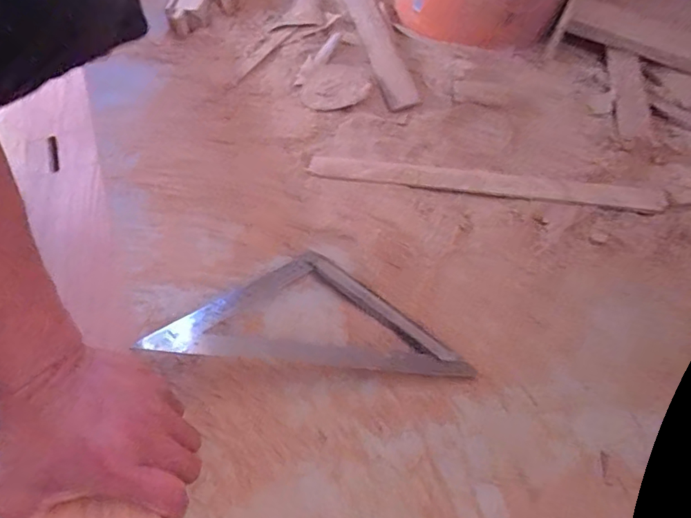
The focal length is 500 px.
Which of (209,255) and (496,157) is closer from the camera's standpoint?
(209,255)

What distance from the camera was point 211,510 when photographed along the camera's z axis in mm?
391

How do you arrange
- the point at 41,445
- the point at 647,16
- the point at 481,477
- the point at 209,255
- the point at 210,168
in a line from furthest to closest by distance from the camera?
the point at 647,16, the point at 210,168, the point at 209,255, the point at 481,477, the point at 41,445

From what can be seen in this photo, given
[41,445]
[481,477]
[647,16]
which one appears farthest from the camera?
[647,16]

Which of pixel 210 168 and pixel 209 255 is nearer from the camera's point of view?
pixel 209 255

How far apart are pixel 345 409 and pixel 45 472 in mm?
227

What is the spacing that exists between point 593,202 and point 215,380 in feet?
1.52

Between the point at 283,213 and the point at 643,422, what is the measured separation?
41.1 centimetres

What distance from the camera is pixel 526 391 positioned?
1.508ft

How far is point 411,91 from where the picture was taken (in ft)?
2.42

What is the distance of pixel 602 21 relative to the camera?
74.9 centimetres

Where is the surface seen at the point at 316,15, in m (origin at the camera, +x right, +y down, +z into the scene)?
(-0.051, -0.424, 0.877)

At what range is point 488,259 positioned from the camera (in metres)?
0.55

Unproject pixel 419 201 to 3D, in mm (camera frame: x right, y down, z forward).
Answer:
(88, -69, 600)

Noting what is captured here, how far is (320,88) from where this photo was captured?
2.359 ft

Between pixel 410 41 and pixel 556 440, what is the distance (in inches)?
25.59

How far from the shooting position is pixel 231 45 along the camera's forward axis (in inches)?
31.86

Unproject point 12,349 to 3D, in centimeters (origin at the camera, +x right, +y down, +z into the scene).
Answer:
(-19.6, 5.3, 29.7)

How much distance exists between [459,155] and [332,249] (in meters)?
0.22

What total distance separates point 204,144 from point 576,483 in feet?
1.82

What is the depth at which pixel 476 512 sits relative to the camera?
0.40 m

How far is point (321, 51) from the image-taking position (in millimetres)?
796

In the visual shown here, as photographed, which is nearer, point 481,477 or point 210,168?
point 481,477
